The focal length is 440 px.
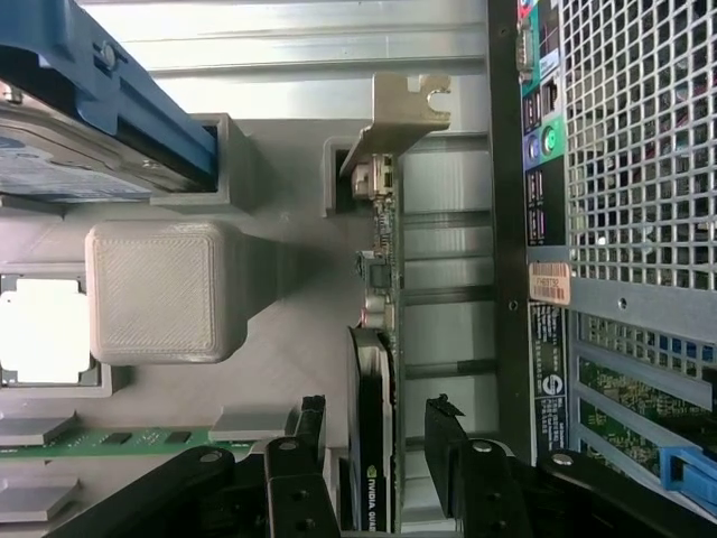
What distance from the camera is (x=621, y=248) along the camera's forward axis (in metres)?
0.144

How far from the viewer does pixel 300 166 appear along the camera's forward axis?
22.4 centimetres

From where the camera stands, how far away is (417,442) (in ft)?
0.780

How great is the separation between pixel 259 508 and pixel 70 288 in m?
0.166

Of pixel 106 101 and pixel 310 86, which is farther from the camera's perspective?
pixel 310 86

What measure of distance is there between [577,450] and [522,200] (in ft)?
0.411

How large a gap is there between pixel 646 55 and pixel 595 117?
2.8cm

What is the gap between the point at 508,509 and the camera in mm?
78

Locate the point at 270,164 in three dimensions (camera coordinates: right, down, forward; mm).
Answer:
(-44, -56, 223)

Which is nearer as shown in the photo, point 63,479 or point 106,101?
point 106,101

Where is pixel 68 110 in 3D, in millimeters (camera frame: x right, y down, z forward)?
(-60, -34, 90)

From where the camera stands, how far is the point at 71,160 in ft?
0.415

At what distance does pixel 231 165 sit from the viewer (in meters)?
0.186

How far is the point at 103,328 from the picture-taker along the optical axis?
0.084 metres

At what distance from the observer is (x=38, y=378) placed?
0.683 feet

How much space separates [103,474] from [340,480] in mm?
123

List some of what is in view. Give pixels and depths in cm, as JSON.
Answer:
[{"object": "gpu", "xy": [381, 281], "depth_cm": 15.2}]

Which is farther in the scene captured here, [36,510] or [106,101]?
[36,510]
